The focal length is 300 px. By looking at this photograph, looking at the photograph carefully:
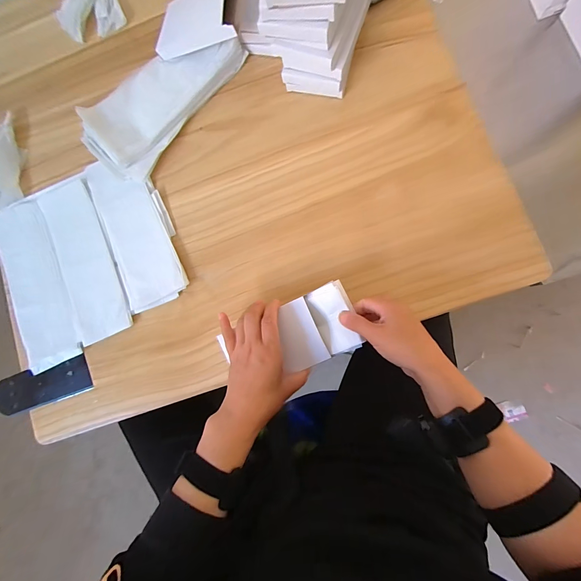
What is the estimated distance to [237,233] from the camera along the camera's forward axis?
0.455 meters

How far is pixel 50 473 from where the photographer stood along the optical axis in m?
1.005

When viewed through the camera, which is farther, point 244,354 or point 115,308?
point 115,308

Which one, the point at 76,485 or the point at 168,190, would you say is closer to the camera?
the point at 168,190

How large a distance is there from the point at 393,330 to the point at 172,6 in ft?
1.813

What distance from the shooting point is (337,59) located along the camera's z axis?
1.278 feet

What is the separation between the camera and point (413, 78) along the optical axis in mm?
428

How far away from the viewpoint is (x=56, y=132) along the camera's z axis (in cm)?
47.4

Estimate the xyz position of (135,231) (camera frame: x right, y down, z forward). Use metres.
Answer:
(-0.238, -0.091, 0.459)

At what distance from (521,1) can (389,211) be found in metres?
0.448

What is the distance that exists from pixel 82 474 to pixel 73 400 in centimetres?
80.0

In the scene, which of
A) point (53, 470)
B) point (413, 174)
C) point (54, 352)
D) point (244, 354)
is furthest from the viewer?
point (53, 470)

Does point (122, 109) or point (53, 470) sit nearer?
point (122, 109)

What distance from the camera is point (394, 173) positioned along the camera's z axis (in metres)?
0.423

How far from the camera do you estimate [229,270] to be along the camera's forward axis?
446 mm

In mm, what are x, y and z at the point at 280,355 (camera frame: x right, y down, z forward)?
(-12, 75, 342)

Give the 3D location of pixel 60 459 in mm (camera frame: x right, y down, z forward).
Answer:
(-758, 558, 986)

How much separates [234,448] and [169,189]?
0.384 meters

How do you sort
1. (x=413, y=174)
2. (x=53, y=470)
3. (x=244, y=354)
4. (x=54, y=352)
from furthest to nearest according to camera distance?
(x=53, y=470) > (x=54, y=352) > (x=413, y=174) > (x=244, y=354)

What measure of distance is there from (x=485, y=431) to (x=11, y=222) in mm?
708

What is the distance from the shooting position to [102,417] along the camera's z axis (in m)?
0.458

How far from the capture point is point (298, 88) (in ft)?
1.461

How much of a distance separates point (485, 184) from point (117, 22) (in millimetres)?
647
